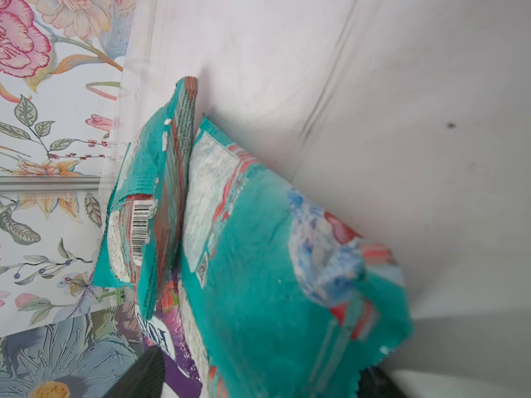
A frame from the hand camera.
| the teal packet located at (141, 238) separation from fingertips (cm) | 8.7 |
